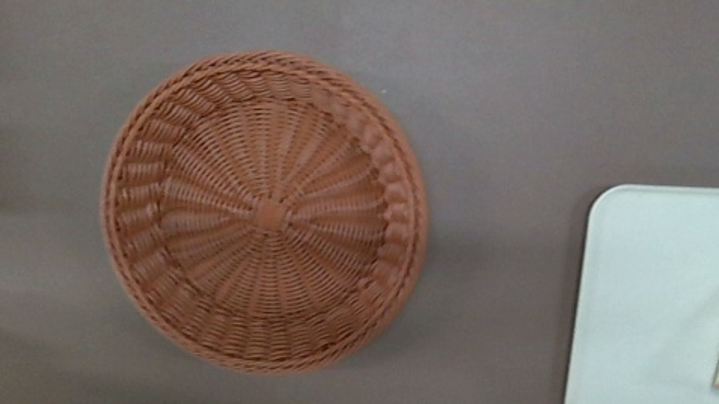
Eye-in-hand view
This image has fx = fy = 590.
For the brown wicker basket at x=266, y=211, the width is 11 inches.
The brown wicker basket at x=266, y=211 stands 2 inches high.
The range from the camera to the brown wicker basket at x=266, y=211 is 22 inches.
